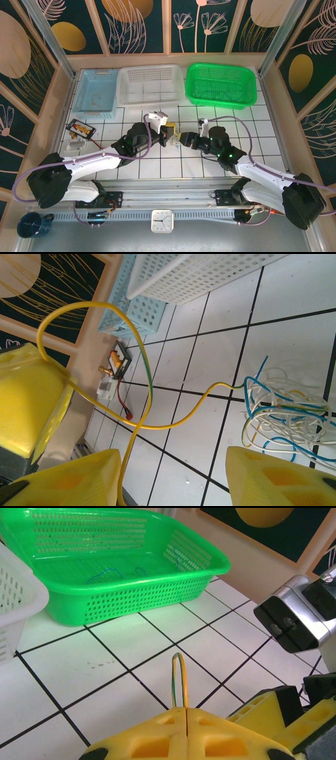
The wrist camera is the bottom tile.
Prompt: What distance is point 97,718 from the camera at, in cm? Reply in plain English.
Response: Point 97,718 is at a depth of 29.6 centimetres.

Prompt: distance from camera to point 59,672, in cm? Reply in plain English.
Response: Looking through the camera, point 59,672 is about 32.6 centimetres away.

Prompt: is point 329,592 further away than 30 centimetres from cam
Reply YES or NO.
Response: NO

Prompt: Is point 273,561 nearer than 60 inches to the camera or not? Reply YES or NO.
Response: YES

